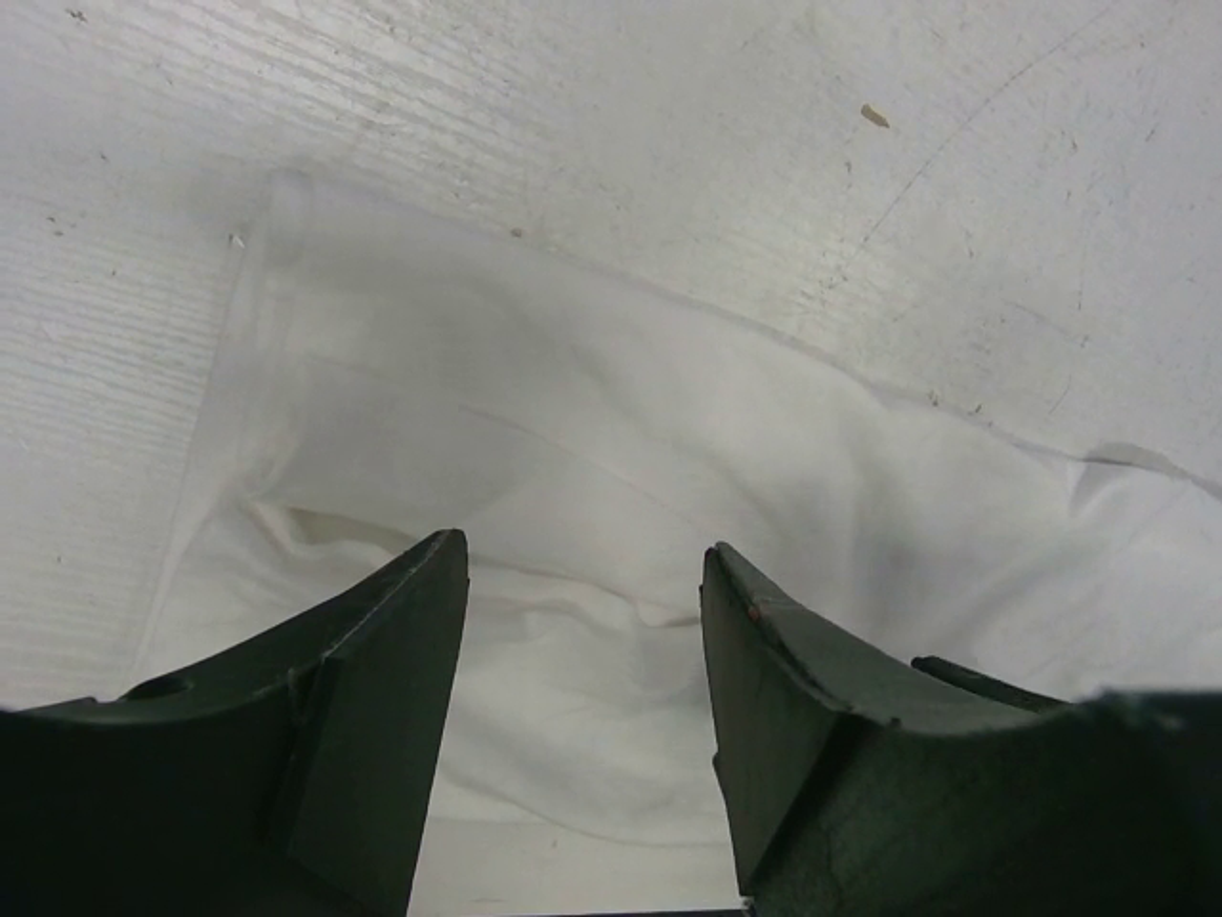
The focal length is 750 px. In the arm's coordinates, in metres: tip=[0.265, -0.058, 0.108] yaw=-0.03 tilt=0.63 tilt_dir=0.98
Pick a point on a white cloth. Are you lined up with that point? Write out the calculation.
White cloth: at (422, 373)
Spot straight below the gripper: (483, 416)
Gap right in the picture ≈ -0.017 m
Gap up in the picture ≈ 0.014 m
Picture right, in the arm's axes = (cos(yaw), sin(yaw)) = (cos(-0.03), sin(-0.03)) = (1.000, -0.030)
Picture up, in the arm's axes = (-sin(yaw), cos(yaw)) = (0.030, 1.000)
Move = gap right · picture right + gap up · picture up = -0.017 · (1.000, -0.030) + 0.014 · (0.030, 1.000) = (-0.017, 0.015) m
Target = tip + move = (0.265, -0.058) + (-0.017, 0.015) = (0.248, -0.043) m
Distance to move = √((-0.017)² + 0.015²) = 0.023 m
Lined up (within 0.02 m)? 0.023 ≥ 0.02, so no
